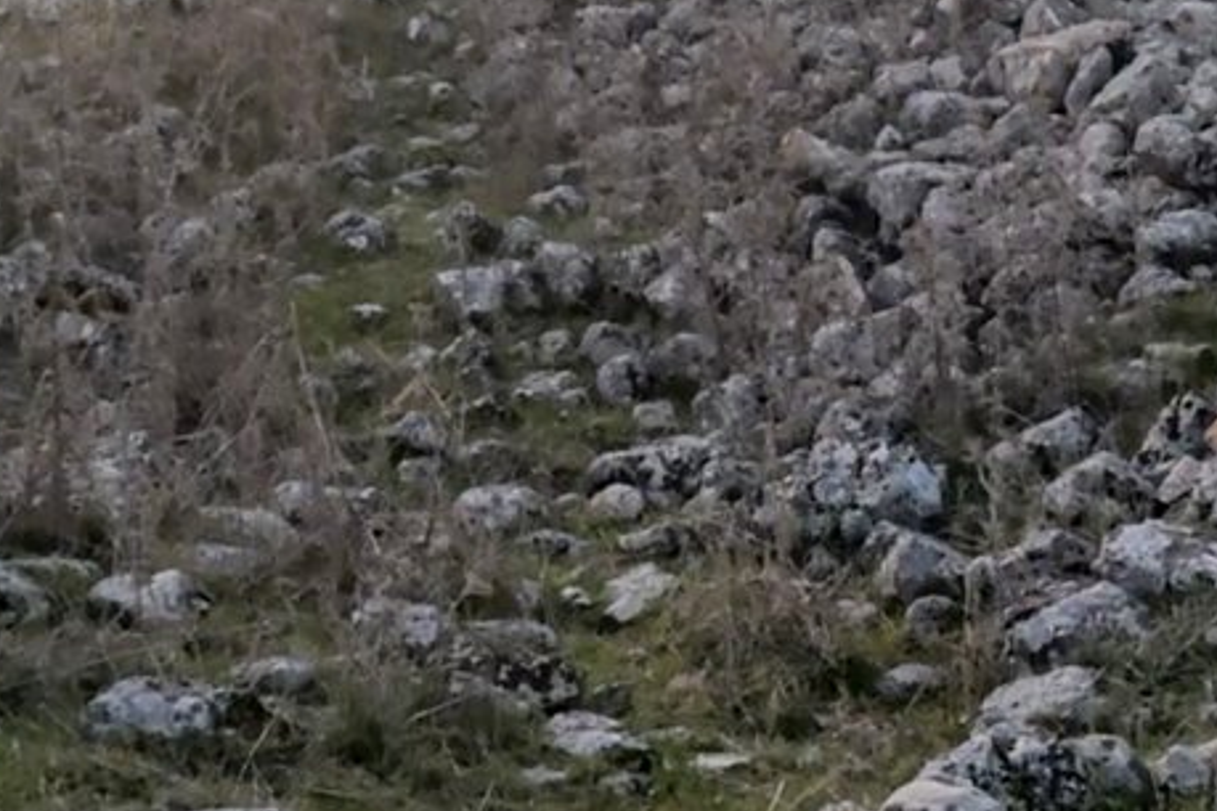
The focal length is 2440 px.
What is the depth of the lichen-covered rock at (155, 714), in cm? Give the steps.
Edges: (85, 706), (224, 715)
Physical size ≈ 30.1 cm
Size in the image = sqrt((224 - 85)^2 + (715 - 706)^2) = 139 px
Depth = focal length * physical size / size in the image = 2440 * 30.1 / 139 = 528.4 cm
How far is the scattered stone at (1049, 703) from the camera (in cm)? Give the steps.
Edges: (983, 698), (1107, 703)
Physical size ≈ 27.0 cm
Size in the image = sqrt((1107 - 983)^2 + (703 - 698)^2) = 124 px
Depth = focal length * physical size / size in the image = 2440 * 27.0 / 124 = 531.3 cm
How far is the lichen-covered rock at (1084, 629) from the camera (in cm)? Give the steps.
Edges: (1004, 644), (1146, 609)
Physical size ≈ 34.1 cm
Size in the image = sqrt((1146 - 1004)^2 + (644 - 609)^2) = 146 px
Depth = focal length * physical size / size in the image = 2440 * 34.1 / 146 = 569.9 cm
